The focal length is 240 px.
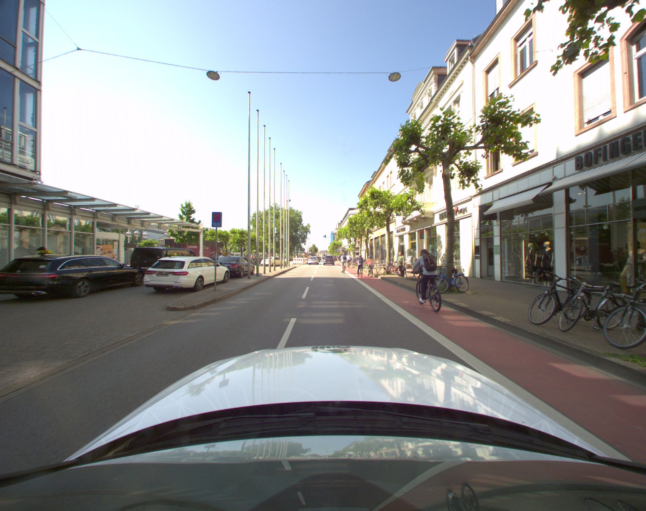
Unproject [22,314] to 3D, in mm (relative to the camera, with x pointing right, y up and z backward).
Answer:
(-7811, -1518, -6182)

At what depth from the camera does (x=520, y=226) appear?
42.8 feet

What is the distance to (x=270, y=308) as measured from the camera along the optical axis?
717cm

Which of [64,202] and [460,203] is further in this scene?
[460,203]

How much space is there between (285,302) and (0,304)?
8545 mm

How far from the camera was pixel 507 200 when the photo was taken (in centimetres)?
1211

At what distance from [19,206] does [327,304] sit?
50.3 ft

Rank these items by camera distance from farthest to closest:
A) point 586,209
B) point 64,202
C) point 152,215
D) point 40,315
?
point 152,215
point 64,202
point 586,209
point 40,315

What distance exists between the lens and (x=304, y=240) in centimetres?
7587

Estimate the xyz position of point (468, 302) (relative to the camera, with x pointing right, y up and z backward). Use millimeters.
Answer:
(4338, -1464, -7428)

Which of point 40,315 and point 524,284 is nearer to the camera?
point 40,315

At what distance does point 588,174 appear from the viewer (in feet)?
27.0

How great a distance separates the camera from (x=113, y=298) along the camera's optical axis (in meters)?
8.71

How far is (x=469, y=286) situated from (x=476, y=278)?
164 inches

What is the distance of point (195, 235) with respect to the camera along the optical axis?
25461mm

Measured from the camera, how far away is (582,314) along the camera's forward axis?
481 centimetres

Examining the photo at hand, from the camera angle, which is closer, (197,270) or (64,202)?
(197,270)

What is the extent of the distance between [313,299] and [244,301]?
8.10 ft

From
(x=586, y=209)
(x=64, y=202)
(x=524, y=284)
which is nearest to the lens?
(x=586, y=209)

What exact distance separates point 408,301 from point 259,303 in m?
4.96

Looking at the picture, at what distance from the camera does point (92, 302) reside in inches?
306

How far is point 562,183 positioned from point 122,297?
1668 cm

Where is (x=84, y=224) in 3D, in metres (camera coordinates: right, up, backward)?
(-14.75, 1.75, -14.68)
